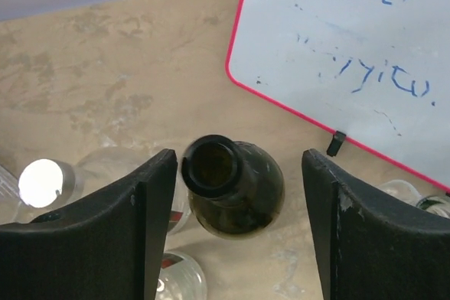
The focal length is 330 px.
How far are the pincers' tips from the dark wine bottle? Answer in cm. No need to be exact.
1
